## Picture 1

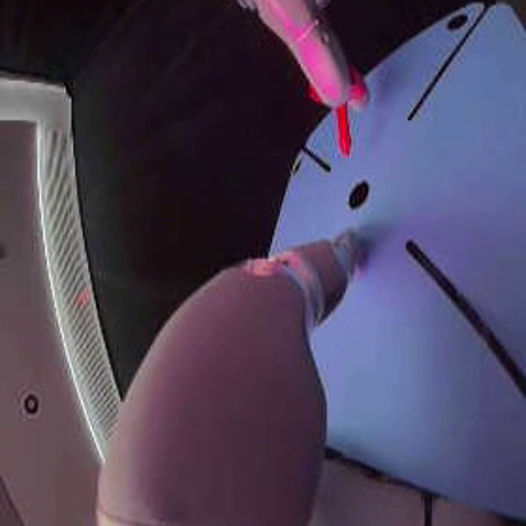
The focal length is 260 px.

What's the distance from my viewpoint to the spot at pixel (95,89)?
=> About 1.16 metres from the camera.
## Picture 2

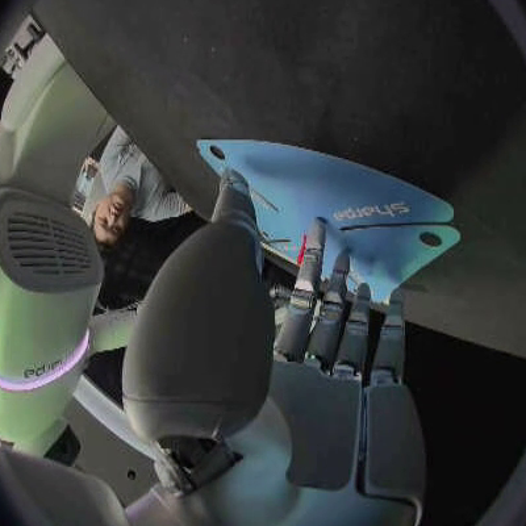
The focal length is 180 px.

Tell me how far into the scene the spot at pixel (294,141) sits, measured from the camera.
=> It's roughly 0.09 metres from the lens.
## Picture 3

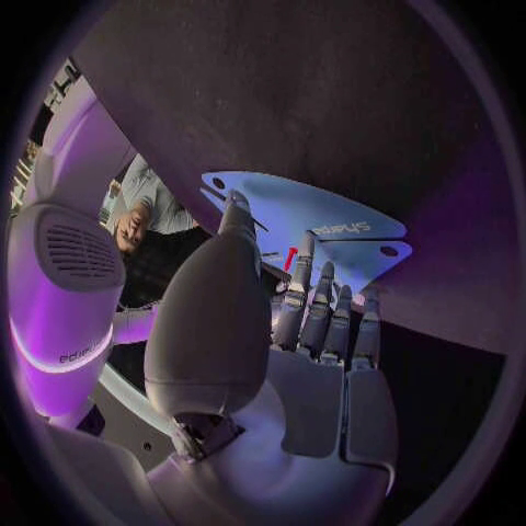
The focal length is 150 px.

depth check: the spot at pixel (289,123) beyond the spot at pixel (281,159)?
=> no
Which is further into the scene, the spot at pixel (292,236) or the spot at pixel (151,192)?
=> The spot at pixel (151,192) lies farther out.
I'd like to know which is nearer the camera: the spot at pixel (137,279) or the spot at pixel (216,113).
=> Going with the spot at pixel (216,113).
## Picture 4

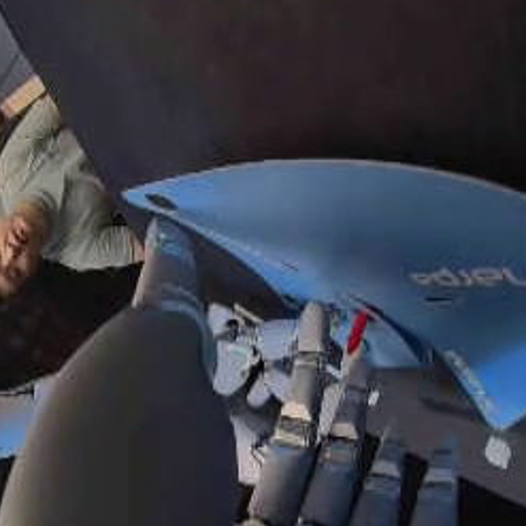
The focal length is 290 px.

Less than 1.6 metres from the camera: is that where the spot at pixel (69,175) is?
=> yes
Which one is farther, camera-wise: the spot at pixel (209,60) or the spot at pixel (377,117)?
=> It's the spot at pixel (209,60).
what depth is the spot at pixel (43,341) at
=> Looks like 1.20 metres.
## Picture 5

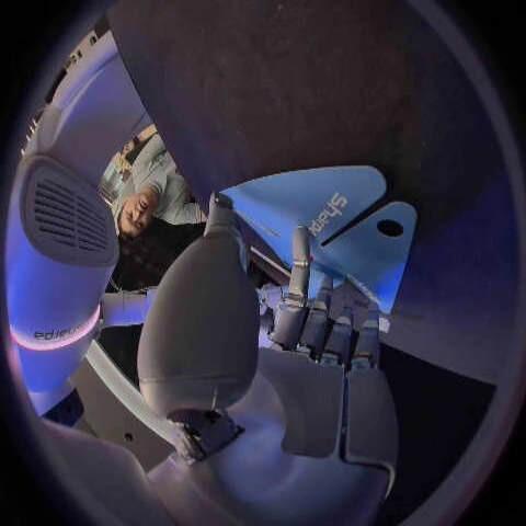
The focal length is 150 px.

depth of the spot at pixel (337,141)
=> I'd say 0.06 metres.
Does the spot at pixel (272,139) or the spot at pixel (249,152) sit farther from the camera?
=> The spot at pixel (249,152) is further.
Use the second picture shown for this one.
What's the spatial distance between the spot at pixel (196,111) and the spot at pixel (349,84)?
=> 0.10 metres
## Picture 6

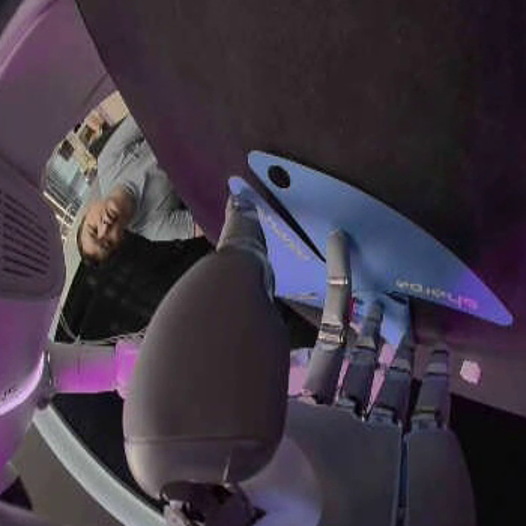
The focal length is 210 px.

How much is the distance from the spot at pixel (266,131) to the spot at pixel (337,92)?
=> About 0.05 metres apart.
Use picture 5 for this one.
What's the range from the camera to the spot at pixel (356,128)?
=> 0.05 metres or so.
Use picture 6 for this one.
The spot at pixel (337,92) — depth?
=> Somewhere near 0.06 metres.
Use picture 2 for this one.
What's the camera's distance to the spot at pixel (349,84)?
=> I'd say 0.05 metres.
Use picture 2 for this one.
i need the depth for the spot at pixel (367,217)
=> Estimated at 0.11 metres.
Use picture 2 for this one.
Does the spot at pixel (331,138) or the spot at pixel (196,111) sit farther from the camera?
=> The spot at pixel (196,111), I'd say.
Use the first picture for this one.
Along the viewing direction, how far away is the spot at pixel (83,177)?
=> It's roughly 1.32 metres from the lens.
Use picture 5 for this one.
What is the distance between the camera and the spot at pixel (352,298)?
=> Roughly 0.23 metres.
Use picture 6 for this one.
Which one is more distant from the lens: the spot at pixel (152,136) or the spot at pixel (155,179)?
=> The spot at pixel (155,179), by depth.
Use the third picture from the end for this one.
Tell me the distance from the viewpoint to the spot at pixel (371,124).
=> 0.09 metres, roughly.
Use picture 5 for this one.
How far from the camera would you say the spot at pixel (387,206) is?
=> Close to 0.06 metres.
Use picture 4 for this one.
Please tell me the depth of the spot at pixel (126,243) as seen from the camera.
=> The camera is 0.90 metres from the spot at pixel (126,243).
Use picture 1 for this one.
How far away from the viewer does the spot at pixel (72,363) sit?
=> It's roughly 1.25 metres from the lens.
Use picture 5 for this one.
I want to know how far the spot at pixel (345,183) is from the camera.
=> About 0.07 metres from the camera.
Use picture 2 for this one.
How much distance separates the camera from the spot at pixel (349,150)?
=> It's 0.07 metres away.
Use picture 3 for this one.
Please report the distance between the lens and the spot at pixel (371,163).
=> Maybe 0.05 metres.
